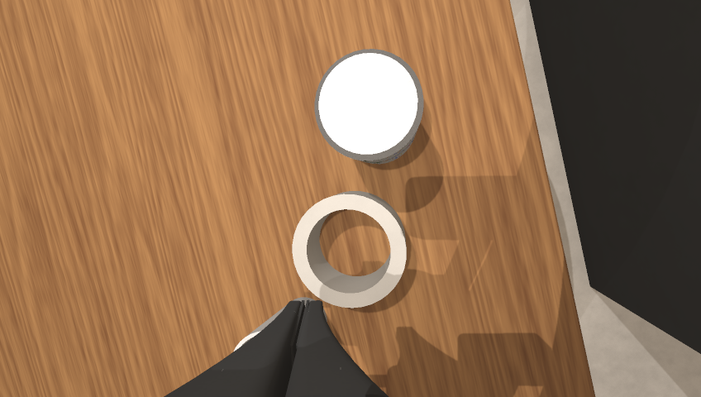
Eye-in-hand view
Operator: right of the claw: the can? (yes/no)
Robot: yes
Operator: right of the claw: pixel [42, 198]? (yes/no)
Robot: no
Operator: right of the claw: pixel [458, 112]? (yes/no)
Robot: yes
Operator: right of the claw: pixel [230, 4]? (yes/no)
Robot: no
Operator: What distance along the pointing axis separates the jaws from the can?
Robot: 9.5 cm.
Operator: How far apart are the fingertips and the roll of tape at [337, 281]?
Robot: I'd put it at 17.5 cm.
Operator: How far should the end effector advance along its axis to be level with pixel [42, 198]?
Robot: Pixel [42, 198]: 25.3 cm.
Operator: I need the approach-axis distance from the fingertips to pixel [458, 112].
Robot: Around 19.3 cm forward.
